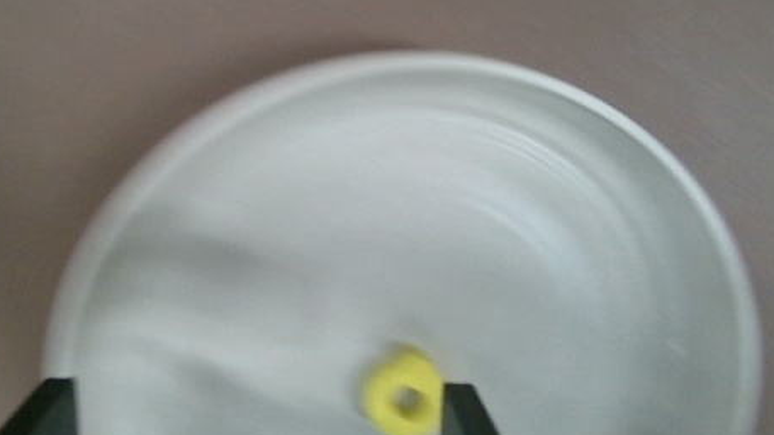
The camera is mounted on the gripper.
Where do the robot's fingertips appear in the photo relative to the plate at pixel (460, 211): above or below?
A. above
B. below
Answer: B
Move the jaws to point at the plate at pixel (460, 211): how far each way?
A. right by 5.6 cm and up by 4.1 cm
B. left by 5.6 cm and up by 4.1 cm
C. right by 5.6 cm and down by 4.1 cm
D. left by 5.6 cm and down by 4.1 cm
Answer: A
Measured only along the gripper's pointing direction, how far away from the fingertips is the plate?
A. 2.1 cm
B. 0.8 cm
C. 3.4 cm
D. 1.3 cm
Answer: C
